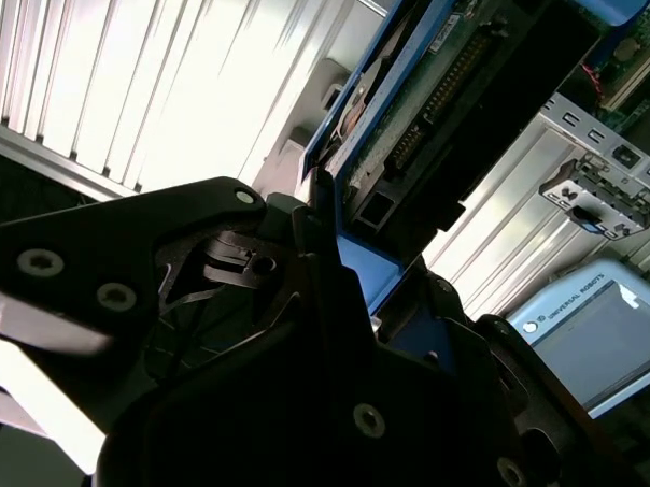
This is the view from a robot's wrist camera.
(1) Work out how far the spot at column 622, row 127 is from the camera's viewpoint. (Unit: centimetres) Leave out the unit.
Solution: 42.8
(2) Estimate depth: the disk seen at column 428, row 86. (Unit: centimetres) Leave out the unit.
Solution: 11.9
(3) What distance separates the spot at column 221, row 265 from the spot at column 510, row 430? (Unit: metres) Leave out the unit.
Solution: 0.074
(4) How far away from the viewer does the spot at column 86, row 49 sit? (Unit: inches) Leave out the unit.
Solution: 16.8
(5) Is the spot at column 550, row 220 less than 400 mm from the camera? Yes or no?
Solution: no
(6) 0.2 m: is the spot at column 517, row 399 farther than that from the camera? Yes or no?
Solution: no
